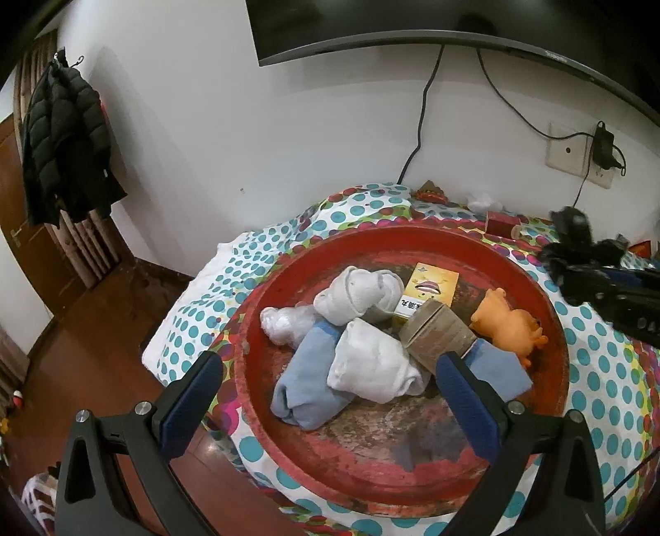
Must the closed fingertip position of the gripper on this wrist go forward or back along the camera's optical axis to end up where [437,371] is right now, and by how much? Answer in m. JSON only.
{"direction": "back", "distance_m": 0.027}

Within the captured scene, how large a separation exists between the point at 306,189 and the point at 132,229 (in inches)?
57.90

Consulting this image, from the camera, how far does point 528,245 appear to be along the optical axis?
316mm

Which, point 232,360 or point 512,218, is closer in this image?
point 232,360

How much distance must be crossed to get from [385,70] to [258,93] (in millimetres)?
293

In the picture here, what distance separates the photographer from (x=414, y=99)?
1.136ft

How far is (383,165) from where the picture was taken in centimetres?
46.6

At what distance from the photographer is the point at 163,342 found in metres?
0.453

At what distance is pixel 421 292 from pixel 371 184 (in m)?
0.338

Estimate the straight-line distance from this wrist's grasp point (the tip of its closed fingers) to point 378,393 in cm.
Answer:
7.4

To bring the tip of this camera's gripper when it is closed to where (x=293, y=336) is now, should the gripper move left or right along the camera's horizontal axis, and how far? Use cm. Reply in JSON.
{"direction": "left", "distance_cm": 3.2}

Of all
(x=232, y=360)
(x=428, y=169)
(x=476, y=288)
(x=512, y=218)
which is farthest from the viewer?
(x=428, y=169)

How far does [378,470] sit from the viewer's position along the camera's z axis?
0.152 meters

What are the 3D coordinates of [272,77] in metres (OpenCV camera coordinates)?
(-0.121, -0.435, 0.409)

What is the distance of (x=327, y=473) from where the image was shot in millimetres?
154

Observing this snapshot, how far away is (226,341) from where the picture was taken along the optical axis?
0.884 ft

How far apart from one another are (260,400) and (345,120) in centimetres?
48.8

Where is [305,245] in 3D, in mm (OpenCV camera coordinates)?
(-36, -53, 387)

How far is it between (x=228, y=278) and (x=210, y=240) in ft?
1.388

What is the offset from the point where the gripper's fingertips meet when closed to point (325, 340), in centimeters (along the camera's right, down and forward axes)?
(-0.3, 1.6, 7.6)

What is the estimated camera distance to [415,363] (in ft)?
0.579

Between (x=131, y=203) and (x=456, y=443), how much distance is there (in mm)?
1648

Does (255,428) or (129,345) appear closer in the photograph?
(255,428)

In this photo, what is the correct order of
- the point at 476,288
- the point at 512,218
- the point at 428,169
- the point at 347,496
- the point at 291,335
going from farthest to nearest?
the point at 428,169
the point at 512,218
the point at 476,288
the point at 291,335
the point at 347,496

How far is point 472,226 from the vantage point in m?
0.372

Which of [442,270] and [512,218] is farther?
[512,218]

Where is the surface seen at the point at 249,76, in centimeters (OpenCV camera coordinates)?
(-18.1, -46.3, 42.0)
